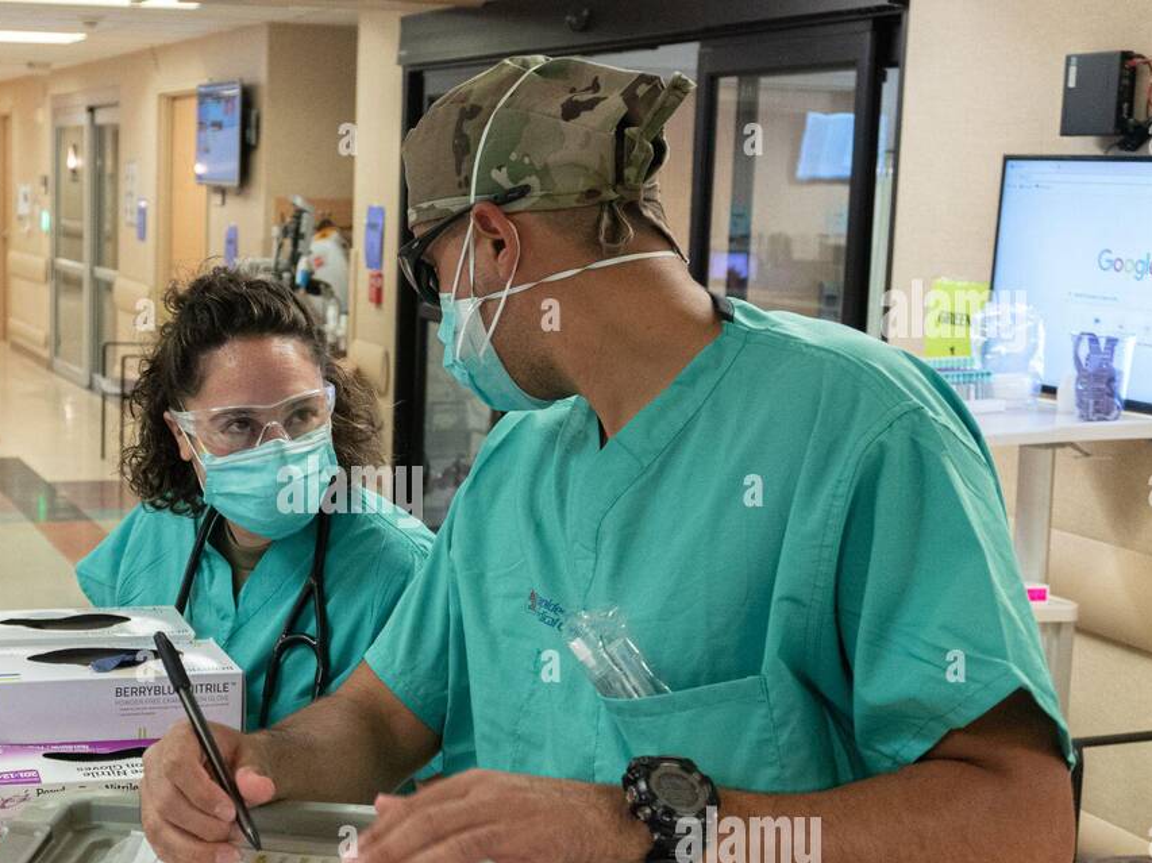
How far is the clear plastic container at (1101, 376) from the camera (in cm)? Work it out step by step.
Edge pixels: (1101, 333), (1101, 422)
Actual span ≈ 22.2 cm
Apparent span = 422 - 333 = 89 px
Focal length ≈ 1670 px
Depth = focal length · actual span / apparent span = 1670 · 22.2 / 89 = 416.6 cm
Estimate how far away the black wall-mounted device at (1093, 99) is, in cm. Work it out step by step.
Edge pixels: (1097, 51), (1097, 138)
Actual span ≈ 21.8 cm
Apparent span = 138 - 51 = 87 px
Depth = focal length · actual span / apparent span = 1670 · 21.8 / 87 = 418.5 cm
